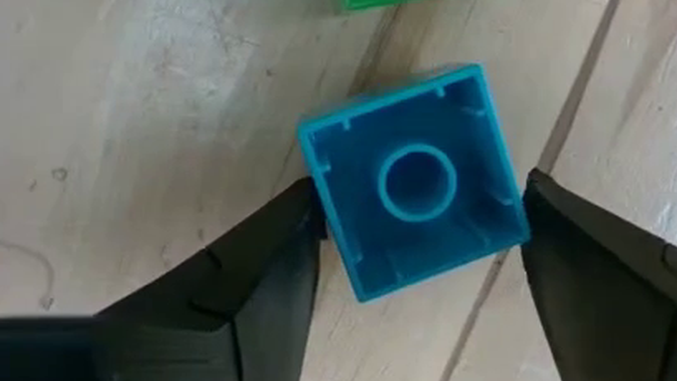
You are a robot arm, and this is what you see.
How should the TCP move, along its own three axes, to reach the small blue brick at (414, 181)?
Left: 0.4 cm, then up: 0.9 cm, then back: 0.7 cm.
